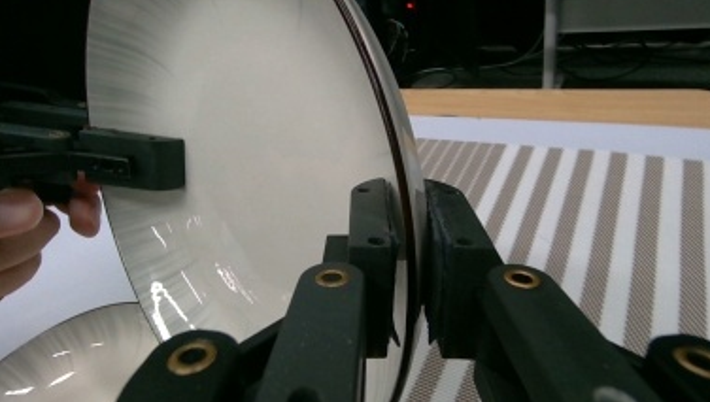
Does the spot at (x=482, y=312) appear deeper in the image than the plate near (x=253, y=133)? Answer yes or no. no
Depth difference? the spot at (x=618, y=36) vs. the spot at (x=178, y=104). 1.390 metres
The spot at (x=695, y=104) is further than the spot at (x=418, y=216) by how much? 0.269 metres
Nearer to camera: the spot at (x=692, y=365), or the spot at (x=382, y=212)? the spot at (x=692, y=365)
how far is the spot at (x=178, y=104) from the plate near (x=253, y=133) in real life 0.041 metres
Could you work out the distance between the spot at (x=482, y=312) and the spot at (x=618, y=36)? 1.929 metres
Now find how far the spot at (x=418, y=216) is from the spot at (x=382, y=212). 0.008 metres
